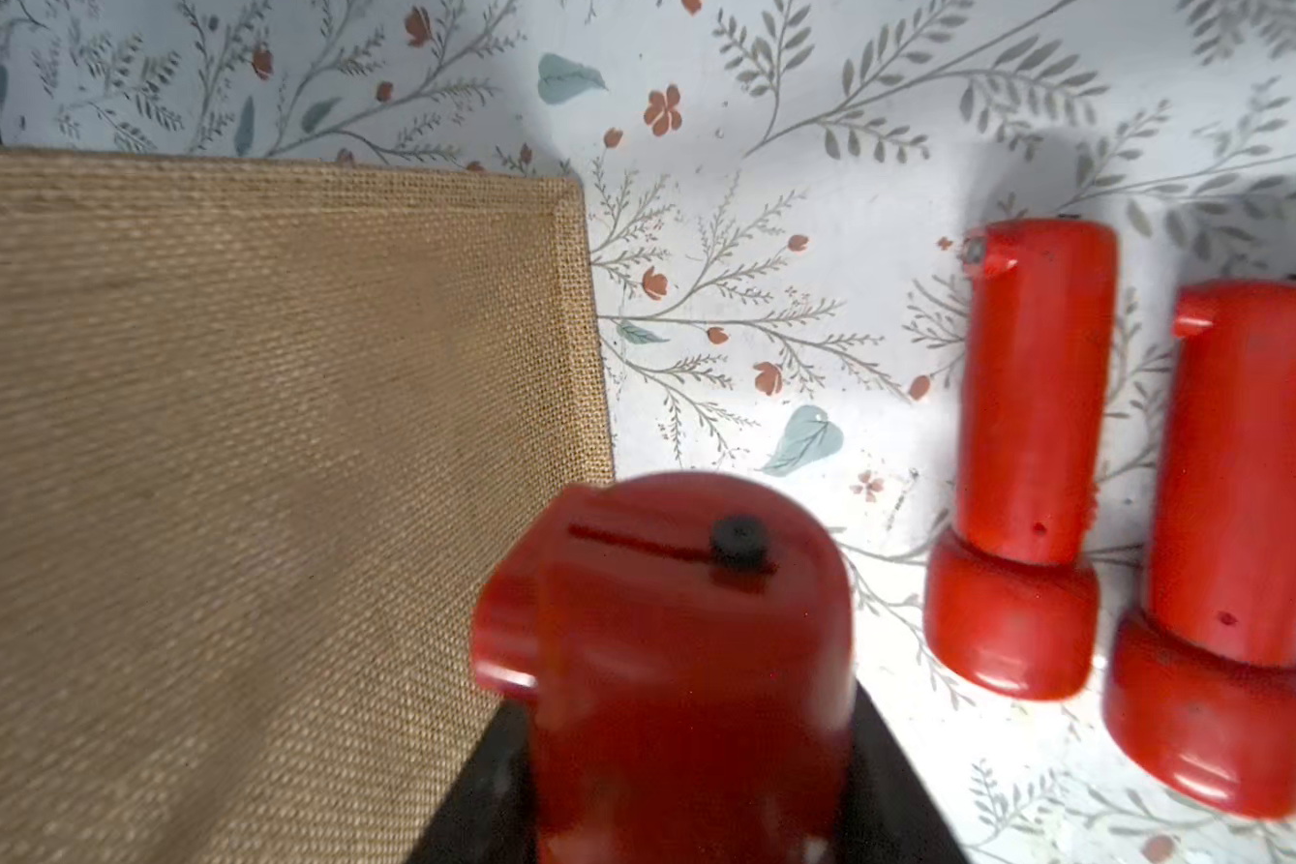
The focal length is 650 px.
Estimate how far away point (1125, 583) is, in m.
0.201
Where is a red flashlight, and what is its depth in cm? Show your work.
Location: (1211, 687)
Opposite edges: (1203, 801), (1267, 283)
Span in pixels = sqrt((1267 - 1203)^2 + (801 - 283)^2) = 522 px
True span ≈ 11.9 cm
Distance from the camera = focal length * true span / span in pixels = 650 * 11.9 / 522 = 14.8 cm
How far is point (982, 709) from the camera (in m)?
0.222
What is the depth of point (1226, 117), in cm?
17.6
